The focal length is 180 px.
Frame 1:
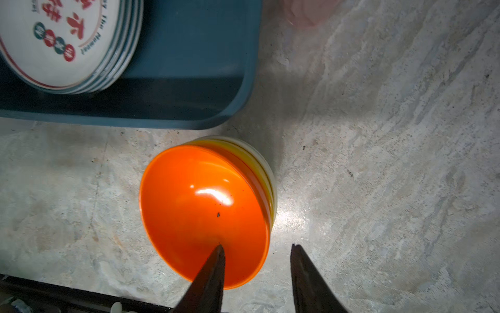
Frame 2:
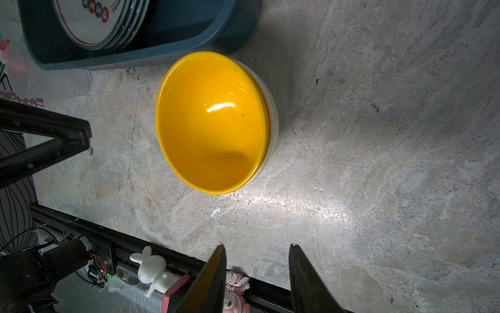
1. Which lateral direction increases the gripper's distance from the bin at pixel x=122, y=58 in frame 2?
right
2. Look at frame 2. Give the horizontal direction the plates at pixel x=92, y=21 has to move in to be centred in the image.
right
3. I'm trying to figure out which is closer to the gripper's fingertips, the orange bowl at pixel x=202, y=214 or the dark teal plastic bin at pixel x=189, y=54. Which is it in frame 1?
the orange bowl
